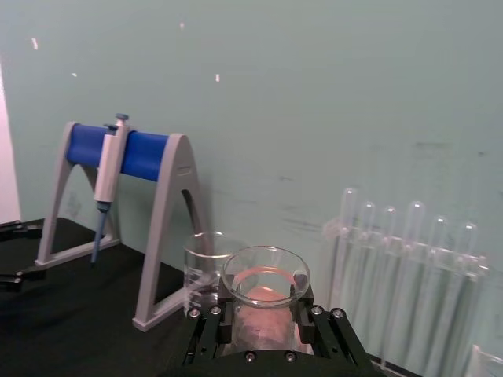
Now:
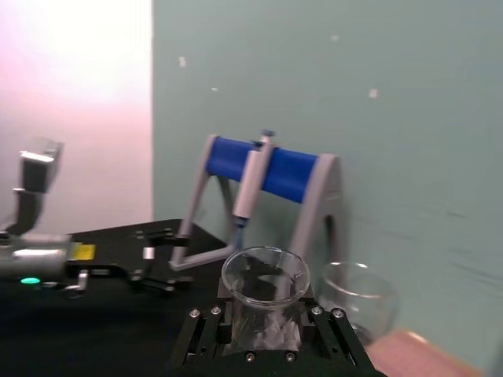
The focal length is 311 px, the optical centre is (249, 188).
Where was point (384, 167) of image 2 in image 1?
[232, 144]
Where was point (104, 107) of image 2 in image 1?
out of view
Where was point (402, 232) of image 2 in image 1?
[250, 199]
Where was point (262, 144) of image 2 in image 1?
[117, 128]
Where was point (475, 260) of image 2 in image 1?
[301, 214]
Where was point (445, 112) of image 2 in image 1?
[271, 94]
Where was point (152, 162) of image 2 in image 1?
[13, 158]
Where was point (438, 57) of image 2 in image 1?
[262, 47]
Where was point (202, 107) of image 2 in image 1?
[63, 93]
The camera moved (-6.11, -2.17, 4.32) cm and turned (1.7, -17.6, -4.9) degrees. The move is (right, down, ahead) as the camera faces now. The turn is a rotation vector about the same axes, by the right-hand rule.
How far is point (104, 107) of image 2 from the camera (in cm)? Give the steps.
Match in image 1: out of view, so can't triangulate
Estimated depth ≈ 97.8 cm
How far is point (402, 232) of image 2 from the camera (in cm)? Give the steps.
Match in image 1: (250, 199)
Lens distortion: small
With the camera's turn undone = (250, 199) rotated by (-1.7, 17.6, 4.9) degrees = (347, 213)
Disparity in x = 347 − 402 = -55 px
Pixels from centre = 347 − 249 = 98 px
Depth = (focal length × move right − pixels from centre × move ahead) / disparity = (311 × (-6.11) − 98 × 4.32) / (-55) = (-1900.21 − 423.36) / (-55) = -2323.57 / (-55) = 42.2 cm
